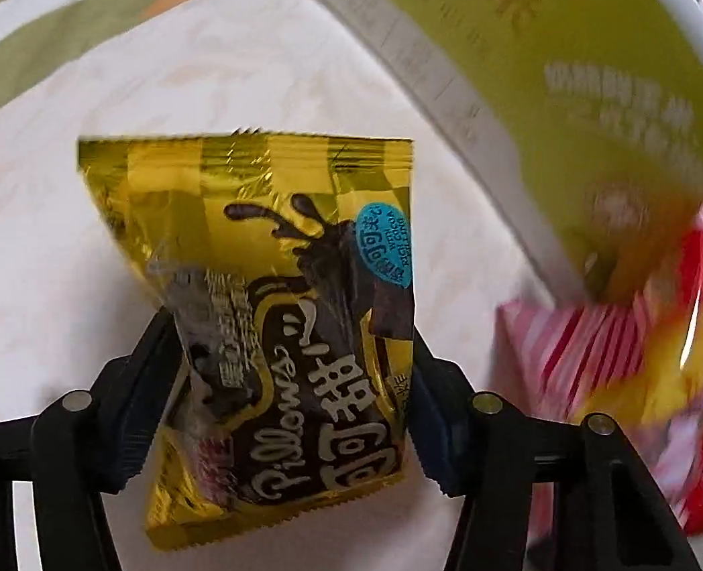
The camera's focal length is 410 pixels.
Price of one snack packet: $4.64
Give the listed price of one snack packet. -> One snack packet is listed at $4.64.
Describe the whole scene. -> A black two-fingered gripper holds a shiny gold and brown Pillows snack packet above a pale surface. A green and white package lies at the upper right, with a pink striped wrapper with red and yellow areas below it.
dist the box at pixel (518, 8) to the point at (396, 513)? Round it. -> 19cm
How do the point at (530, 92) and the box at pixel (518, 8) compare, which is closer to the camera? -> the box at pixel (518, 8)
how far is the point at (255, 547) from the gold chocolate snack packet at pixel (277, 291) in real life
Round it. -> 11cm
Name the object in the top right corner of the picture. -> A green and white package
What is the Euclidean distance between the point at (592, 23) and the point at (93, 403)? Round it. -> 16cm
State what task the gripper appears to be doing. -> Grasping a snack packet
